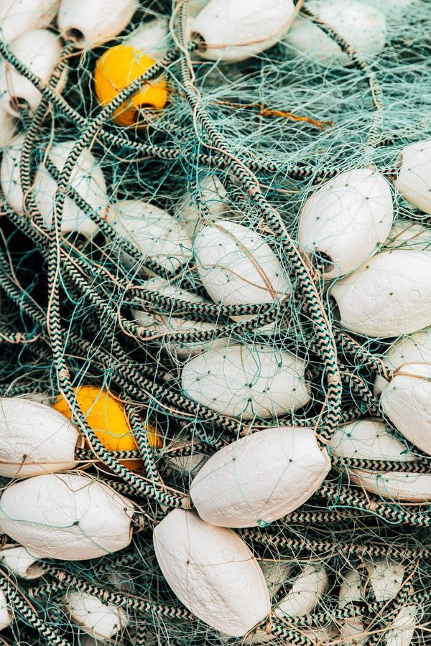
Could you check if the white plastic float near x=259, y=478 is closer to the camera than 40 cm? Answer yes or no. no
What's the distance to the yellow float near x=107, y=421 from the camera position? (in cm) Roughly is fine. 108 cm
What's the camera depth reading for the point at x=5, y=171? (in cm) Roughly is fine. 120 cm
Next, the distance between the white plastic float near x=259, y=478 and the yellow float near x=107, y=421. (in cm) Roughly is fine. 20 cm
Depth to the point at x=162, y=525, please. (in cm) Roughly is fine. 102 cm
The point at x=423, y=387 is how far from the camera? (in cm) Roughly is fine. 98 cm
